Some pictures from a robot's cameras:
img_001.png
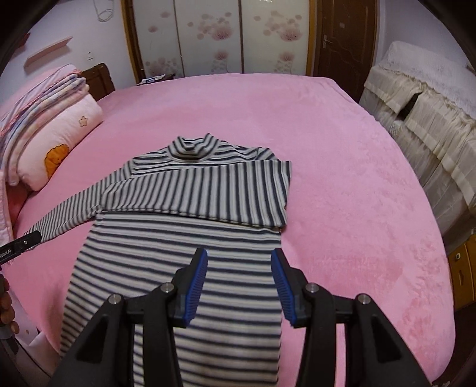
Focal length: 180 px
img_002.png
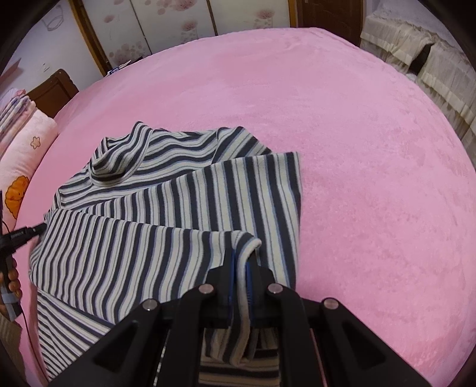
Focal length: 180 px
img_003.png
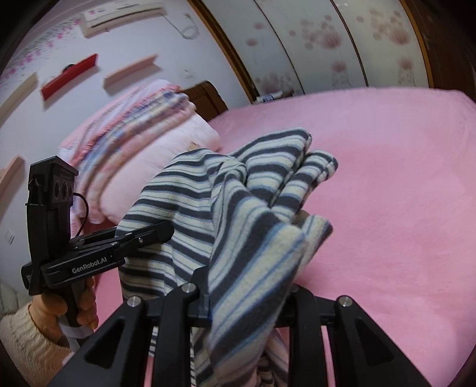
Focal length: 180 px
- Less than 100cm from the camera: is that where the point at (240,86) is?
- Nope
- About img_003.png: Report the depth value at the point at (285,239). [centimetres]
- 6.8cm
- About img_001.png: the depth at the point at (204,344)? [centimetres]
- 19.7cm
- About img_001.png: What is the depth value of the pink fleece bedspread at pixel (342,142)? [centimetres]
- 46.6cm
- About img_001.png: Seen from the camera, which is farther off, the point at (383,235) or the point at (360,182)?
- The point at (360,182)
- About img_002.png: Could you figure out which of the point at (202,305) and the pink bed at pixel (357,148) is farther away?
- The pink bed at pixel (357,148)
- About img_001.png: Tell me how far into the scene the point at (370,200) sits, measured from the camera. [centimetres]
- 32.9cm
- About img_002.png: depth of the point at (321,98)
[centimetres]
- 22.9cm
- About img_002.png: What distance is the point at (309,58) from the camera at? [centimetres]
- 33.0cm
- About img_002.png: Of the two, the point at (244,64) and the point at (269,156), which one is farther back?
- The point at (244,64)
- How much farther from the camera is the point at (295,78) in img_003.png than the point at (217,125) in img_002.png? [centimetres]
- 127.7cm
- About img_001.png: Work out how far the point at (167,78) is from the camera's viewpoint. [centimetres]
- 151.6cm
